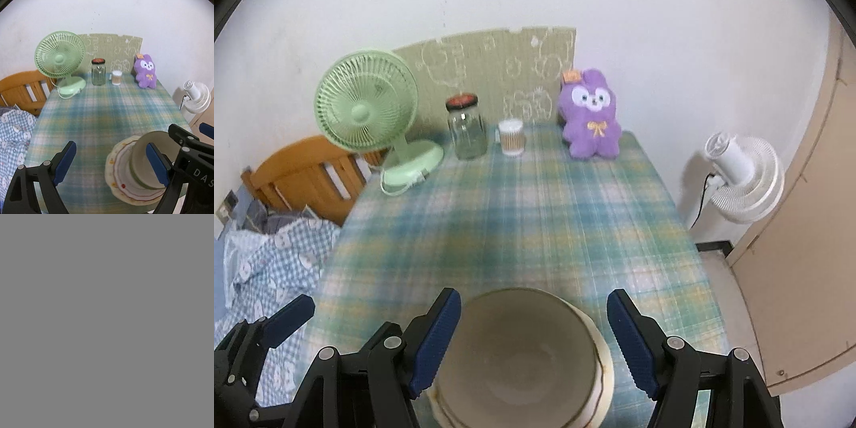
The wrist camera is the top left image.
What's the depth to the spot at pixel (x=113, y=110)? 42.8 cm from the camera.
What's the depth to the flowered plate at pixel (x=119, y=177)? 19.9 cm from the camera.
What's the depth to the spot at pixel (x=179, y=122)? 38.8 cm from the camera.
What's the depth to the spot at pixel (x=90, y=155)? 28.6 cm from the camera.
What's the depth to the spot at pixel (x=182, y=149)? 5.5 cm from the camera.
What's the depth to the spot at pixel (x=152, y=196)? 15.4 cm from the camera.
